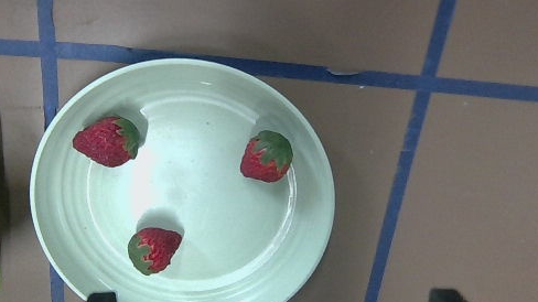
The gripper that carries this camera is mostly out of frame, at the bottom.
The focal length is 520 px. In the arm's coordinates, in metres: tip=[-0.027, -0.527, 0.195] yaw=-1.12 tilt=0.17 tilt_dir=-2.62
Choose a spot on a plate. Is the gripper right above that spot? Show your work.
Plate: at (256, 236)
Spot straight below the gripper: (255, 136)
Gap right in the picture: about 0.000 m
Gap up in the picture: about -0.078 m
Picture right, in the arm's axes = (cos(yaw), sin(yaw)) = (cos(-1.12), sin(-1.12)) = (0.436, -0.900)
Picture up, in the arm's axes = (-sin(yaw), cos(yaw)) = (0.900, 0.436)
Move = gap right * picture right + gap up * picture up = 0.000 * (0.436, -0.900) + (-0.078) * (0.900, 0.436) = (-0.070, -0.034) m
Target = tip + move = (-0.027, -0.527) + (-0.070, -0.034) = (-0.097, -0.561) m
Length of the move = sqrt((-0.070)^2 + (-0.034)^2) = 0.078 m
Lined up (within 0.02 m)? 0.078 >= 0.02, so no
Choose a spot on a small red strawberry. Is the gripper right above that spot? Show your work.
Small red strawberry: at (266, 160)
Spot straight below the gripper: (255, 136)
Gap right in the picture: about 0.006 m
Gap up in the picture: about -0.012 m
Picture right, in the arm's axes = (cos(yaw), sin(yaw)) = (cos(-1.12), sin(-1.12)) = (0.436, -0.900)
Picture up, in the arm's axes = (-sin(yaw), cos(yaw)) = (0.900, 0.436)
Move = gap right * picture right + gap up * picture up = 0.006 * (0.436, -0.900) + (-0.012) * (0.900, 0.436) = (-0.008, -0.011) m
Target = tip + move = (-0.027, -0.527) + (-0.008, -0.011) = (-0.035, -0.538) m
Length of the move = sqrt((-0.008)^2 + (-0.011)^2) = 0.014 m
Lined up (within 0.02 m)? 0.014 < 0.02, so yes
